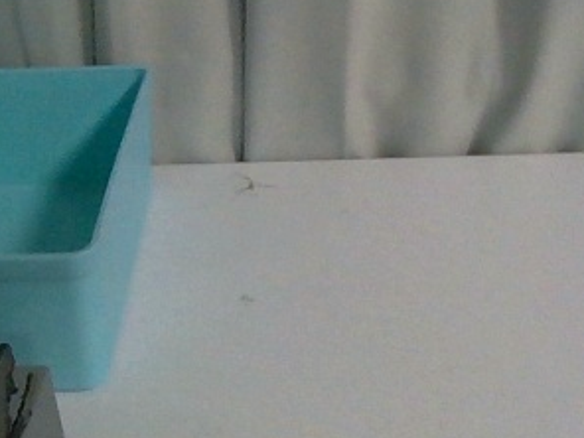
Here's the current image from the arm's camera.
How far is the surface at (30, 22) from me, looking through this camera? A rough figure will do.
57 cm
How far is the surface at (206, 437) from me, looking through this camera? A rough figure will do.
43 cm
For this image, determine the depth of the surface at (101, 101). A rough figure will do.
59 cm
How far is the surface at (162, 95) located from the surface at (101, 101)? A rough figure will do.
6 cm
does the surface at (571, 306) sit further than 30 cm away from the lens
Yes
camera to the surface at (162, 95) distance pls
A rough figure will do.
62 cm
